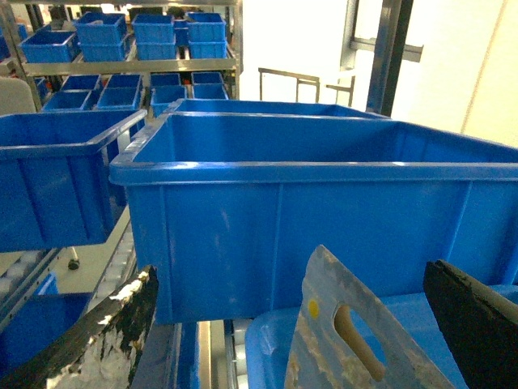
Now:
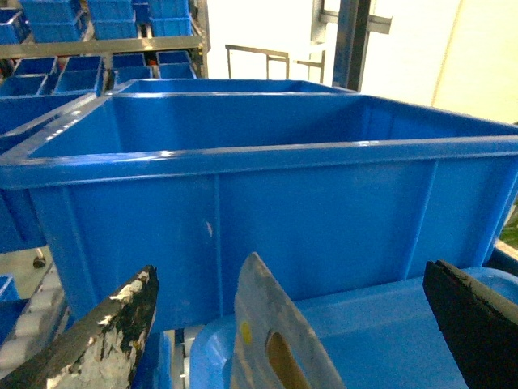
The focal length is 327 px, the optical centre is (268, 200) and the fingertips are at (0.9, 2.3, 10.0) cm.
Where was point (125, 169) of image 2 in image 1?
[210, 175]
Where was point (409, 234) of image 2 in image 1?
[442, 250]
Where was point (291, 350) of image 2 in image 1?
[357, 319]
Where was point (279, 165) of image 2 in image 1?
[331, 179]
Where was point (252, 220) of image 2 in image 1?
[305, 226]
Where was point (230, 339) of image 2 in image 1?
[278, 331]
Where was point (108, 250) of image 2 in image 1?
[187, 242]
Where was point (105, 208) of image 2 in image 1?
[189, 206]
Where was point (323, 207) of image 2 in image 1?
[366, 217]
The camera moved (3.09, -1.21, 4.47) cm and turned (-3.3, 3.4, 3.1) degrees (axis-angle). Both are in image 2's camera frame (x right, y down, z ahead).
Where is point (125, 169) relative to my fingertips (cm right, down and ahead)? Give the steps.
Match in image 1: (210, 175)
Lens distortion: small
Without the rotation = (210, 175) rotated by (3.3, -3.4, -3.1) degrees = (188, 159)
Disparity in x = 188 - 125 = 63 px
Pixels from centre = 188 - 268 = -80 px
Depth = (focal length * move right - pixels from centre * move ahead) / disparity = (327 * 3.09 - (-80) * 4.47) / 63 = (1010.43 - (-357.6)) / 63 = 1368.03 / 63 = 21.7 cm
Right of the camera = (x - centre x) * depth / focal length = (125 - 268) * 21.7 / 327 = -9.5 cm
Down from the camera = (y - centre y) * depth / focal length = (169 - 200) * 21.7 / 327 = -2.1 cm
From the fingertips = (right, down, depth) - fingertips = (-9.5, -2.1, 21.7) - (0.9, 2.3, 10.0) = (-10.4, -4.4, 11.7) cm
Is that point where the fingertips would close? no
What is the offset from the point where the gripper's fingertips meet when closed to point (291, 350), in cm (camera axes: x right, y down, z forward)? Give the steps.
Match in image 1: (357, 319)
Lens distortion: small
Without the rotation = (357, 319) rotated by (3.3, -3.4, -3.1) degrees = (341, 292)
Disparity in y = 292 - 350 = -58 px
Pixels from centre = 292 - 200 = 92 px
Depth = (focal length * move down - pixels from centre * move ahead) / disparity = (327 * (-1.21) - 92 * 4.47) / (-58) = (-395.67 - 411.24) / (-58) = -806.91 / (-58) = 13.9 cm
Right of the camera = (x - centre x) * depth / focal length = (291 - 268) * 13.9 / 327 = 1.0 cm
Down from the camera = (y - centre y) * depth / focal length = (350 - 200) * 13.9 / 327 = 6.4 cm
From the fingertips = (right, down, depth) - fingertips = (1.0, 6.4, 13.9) - (0.9, 2.3, 10.0) = (0.1, 4.1, 3.9) cm
Is that point where the fingertips would close? no
